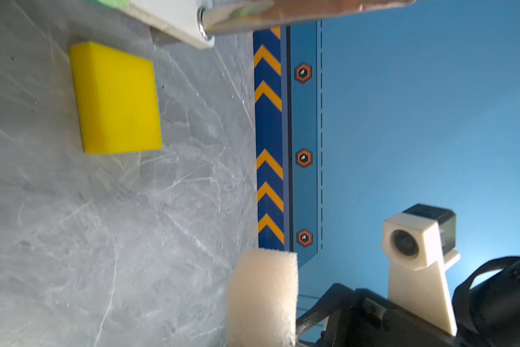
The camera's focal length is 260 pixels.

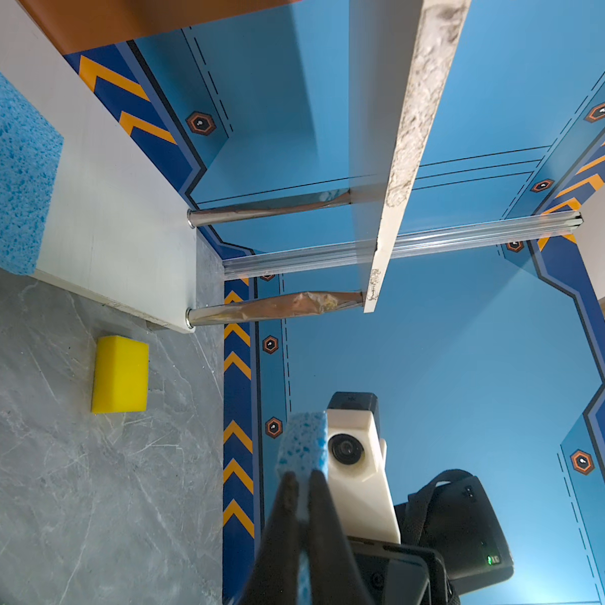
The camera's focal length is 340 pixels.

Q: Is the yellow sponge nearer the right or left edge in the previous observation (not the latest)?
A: left
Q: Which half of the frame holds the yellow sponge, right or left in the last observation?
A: left
